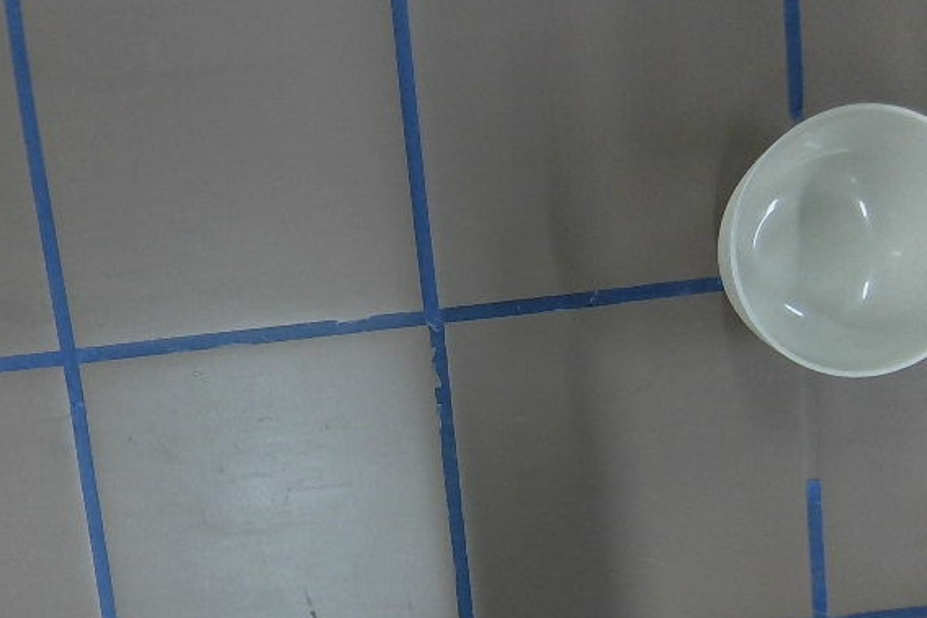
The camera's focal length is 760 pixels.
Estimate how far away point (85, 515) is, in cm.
50.8
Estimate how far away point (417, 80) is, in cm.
47.7
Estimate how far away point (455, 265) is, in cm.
49.0
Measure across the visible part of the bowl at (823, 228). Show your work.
Actual size ≈ 14.3 cm
Edges: (822, 113), (822, 371)
Apparent size = 371 - 113 = 258 px
